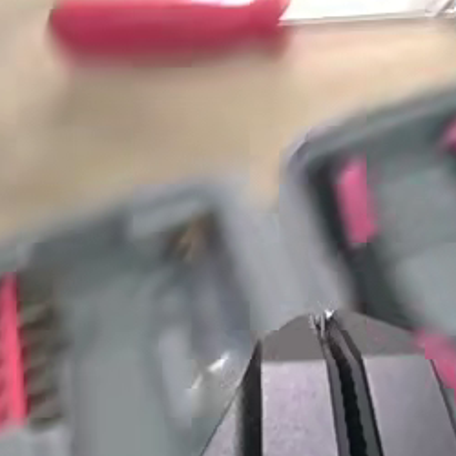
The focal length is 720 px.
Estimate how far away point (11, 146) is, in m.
0.257
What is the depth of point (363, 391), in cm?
7.4
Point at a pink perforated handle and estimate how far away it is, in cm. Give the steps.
Position in the image: (190, 17)
Edges: (52, 31), (282, 12)
Size in the image = √((282 − 52)² + (31 − 12)²) = 231 px
True size ≈ 8.5 cm
Depth = focal length × true size ÷ size in the image = 720 × 8.5 ÷ 231 = 26.5 cm
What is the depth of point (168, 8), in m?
0.253
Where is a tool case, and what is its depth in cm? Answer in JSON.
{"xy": [33, 453], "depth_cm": 17.0}
